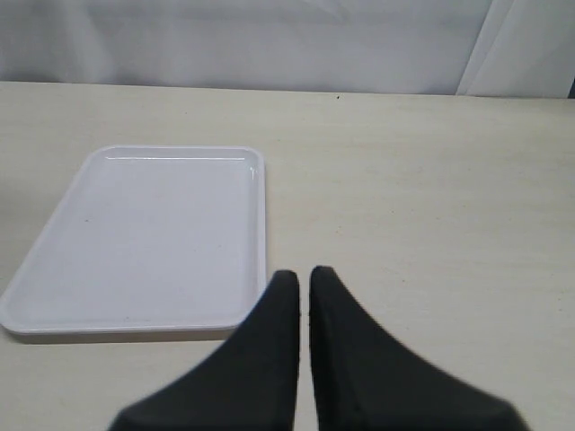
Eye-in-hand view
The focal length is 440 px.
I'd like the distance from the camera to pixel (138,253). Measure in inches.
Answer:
Roughly 15.5in
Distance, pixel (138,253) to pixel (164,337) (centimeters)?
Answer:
Roughly 9.5cm
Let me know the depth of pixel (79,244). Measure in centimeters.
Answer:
Roughly 40.0cm
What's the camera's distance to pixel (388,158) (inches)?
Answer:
Roughly 21.8in
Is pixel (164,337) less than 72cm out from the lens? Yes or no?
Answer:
Yes
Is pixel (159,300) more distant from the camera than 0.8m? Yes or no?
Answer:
No
